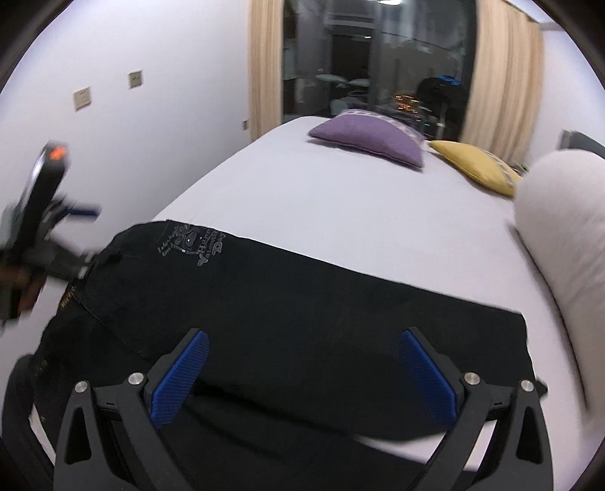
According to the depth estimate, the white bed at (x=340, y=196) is 0.529 m from the camera.
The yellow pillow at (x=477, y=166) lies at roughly 0.730 m from the camera.
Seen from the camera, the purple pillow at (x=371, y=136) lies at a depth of 0.768 m.
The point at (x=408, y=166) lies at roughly 0.750 m from the camera.
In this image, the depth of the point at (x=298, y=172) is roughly 0.613 m.
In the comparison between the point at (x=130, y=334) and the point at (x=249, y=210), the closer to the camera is the point at (x=130, y=334).
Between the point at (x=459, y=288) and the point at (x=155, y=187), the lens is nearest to the point at (x=459, y=288).
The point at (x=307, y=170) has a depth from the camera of 0.630 m.
